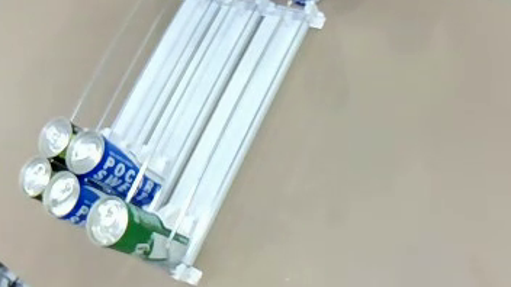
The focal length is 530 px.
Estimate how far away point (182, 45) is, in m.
0.733
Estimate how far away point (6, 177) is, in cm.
78.2
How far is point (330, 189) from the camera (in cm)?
59.4
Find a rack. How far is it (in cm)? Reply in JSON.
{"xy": [189, 107], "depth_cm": 69.1}
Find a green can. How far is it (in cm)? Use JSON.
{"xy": [119, 226], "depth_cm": 50.2}
